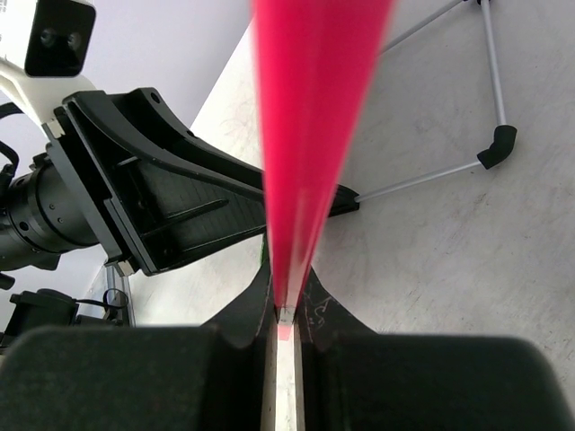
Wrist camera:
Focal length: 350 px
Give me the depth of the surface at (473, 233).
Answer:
7.7 in
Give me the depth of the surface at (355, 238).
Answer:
10.2 in
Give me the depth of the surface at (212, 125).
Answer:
23.6 in
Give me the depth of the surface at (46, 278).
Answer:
29.2 in
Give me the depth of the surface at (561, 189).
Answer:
6.7 in
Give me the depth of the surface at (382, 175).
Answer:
10.3 in
